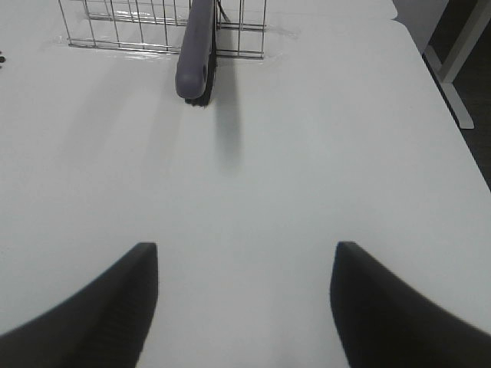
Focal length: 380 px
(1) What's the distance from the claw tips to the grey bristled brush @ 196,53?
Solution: Around 0.301 metres
